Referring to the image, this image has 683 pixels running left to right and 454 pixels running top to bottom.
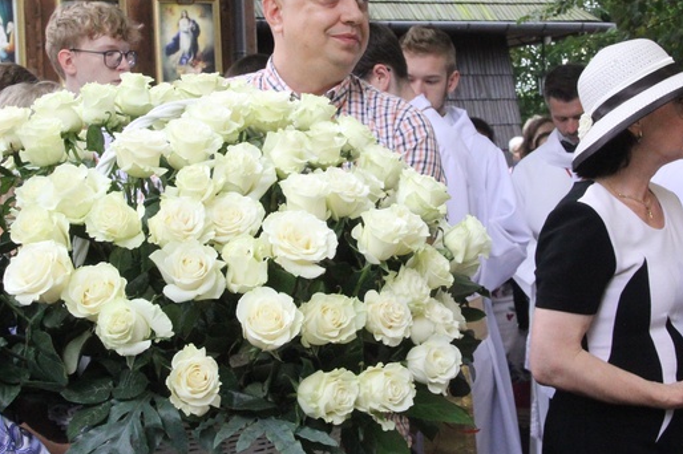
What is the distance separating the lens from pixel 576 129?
6.48m

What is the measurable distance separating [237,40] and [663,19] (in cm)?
328

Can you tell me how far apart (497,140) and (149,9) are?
8149mm

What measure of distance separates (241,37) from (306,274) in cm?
731

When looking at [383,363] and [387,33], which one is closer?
[383,363]

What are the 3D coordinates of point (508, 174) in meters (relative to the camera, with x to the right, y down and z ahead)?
(0.81, -0.25, 5.46)

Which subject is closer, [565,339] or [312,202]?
[312,202]

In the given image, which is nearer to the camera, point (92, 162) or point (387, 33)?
point (92, 162)

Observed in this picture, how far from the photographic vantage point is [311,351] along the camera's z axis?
179 cm

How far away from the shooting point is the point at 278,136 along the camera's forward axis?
6.24 feet

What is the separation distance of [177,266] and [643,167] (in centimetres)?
191

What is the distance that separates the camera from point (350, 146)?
2064 mm

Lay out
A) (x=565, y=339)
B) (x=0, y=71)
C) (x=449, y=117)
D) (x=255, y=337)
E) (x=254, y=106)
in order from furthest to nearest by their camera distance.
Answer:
(x=449, y=117) → (x=0, y=71) → (x=565, y=339) → (x=254, y=106) → (x=255, y=337)

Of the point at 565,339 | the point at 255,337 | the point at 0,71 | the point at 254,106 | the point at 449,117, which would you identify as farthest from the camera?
the point at 449,117

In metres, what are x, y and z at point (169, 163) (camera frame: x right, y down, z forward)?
(-0.28, -0.10, 1.87)

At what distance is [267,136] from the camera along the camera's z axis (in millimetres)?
1946

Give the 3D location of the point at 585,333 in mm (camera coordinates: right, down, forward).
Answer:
(664, 291, 3083)

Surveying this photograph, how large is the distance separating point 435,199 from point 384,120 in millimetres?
1359

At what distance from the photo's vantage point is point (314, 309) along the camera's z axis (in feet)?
5.64

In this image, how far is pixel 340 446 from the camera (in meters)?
1.88

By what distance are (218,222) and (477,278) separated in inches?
127

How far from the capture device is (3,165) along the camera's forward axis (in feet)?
6.76

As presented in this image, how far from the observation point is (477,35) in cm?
1553
